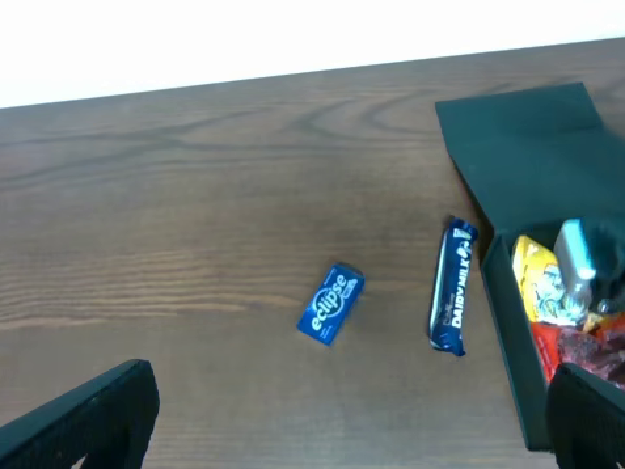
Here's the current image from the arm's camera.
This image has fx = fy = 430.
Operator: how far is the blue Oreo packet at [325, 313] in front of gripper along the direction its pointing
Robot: 280 mm
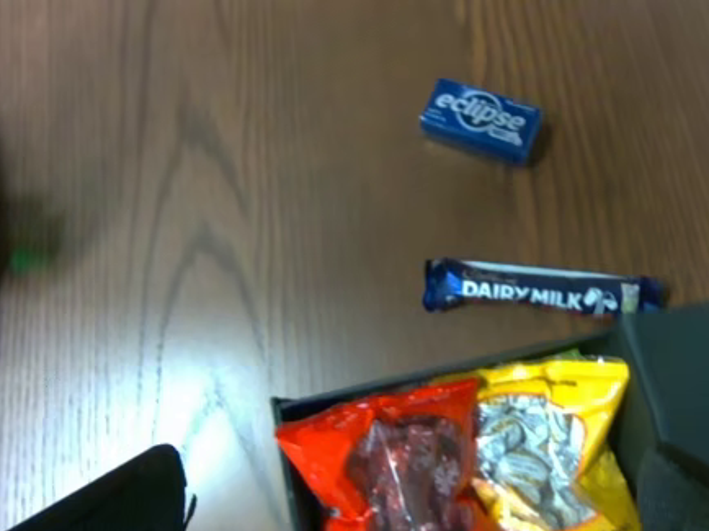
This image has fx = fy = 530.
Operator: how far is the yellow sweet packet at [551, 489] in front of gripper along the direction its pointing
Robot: 137 mm
